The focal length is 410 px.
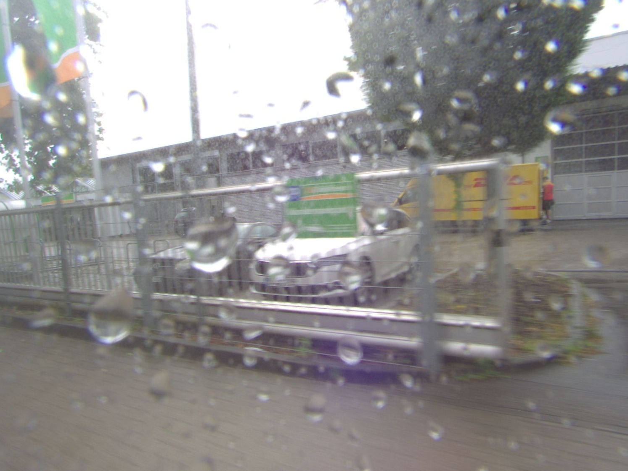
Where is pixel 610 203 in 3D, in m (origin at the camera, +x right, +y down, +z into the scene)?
(14.00, -1.45, 19.47)

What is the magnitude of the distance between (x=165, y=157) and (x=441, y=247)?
1357 inches

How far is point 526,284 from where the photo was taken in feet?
20.7

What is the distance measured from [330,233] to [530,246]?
427 inches

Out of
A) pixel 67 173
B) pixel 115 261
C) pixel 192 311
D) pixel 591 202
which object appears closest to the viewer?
pixel 192 311

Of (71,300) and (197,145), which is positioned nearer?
(197,145)

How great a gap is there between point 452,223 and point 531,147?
371cm

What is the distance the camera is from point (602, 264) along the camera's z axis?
8859mm

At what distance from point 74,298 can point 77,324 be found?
0.85 m

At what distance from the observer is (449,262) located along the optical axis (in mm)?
3255

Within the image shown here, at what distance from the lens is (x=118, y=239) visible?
5.35 metres

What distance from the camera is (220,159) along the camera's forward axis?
31.2m

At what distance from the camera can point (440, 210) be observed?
316 centimetres

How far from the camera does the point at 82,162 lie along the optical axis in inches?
541

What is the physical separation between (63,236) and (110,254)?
63 centimetres

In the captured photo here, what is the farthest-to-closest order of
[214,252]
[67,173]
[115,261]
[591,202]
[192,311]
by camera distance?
[591,202] → [67,173] → [115,261] → [192,311] → [214,252]

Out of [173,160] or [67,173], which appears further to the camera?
[173,160]

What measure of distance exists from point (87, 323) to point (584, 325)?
589 cm

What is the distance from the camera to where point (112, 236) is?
5400mm

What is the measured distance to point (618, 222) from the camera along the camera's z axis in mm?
18863

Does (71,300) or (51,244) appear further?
(51,244)

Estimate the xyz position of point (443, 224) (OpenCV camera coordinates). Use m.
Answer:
(1.01, -0.08, 3.21)

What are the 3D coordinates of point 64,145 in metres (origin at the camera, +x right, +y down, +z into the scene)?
(-7.32, -2.53, 12.22)
